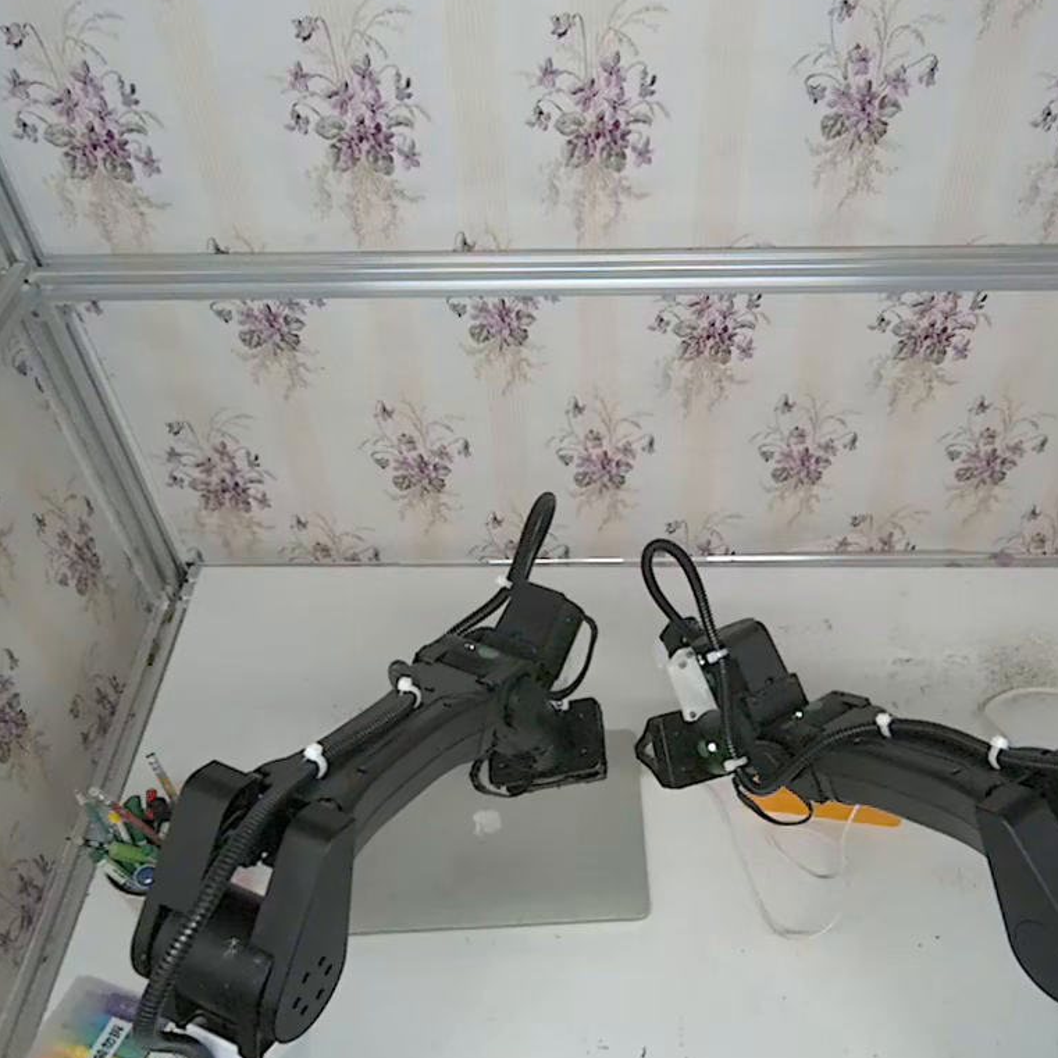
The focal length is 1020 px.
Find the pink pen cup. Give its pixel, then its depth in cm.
(123, 834), 85.4 cm
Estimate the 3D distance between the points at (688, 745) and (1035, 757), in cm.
34.5
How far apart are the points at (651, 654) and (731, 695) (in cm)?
16.7
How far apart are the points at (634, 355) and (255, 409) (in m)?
0.411
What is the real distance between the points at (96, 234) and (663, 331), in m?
0.542
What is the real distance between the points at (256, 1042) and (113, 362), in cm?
79.8
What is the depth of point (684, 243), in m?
0.982
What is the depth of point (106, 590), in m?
1.125
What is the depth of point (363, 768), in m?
0.564
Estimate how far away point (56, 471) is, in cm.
104.4
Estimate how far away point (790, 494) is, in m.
1.207
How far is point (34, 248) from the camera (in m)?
0.927
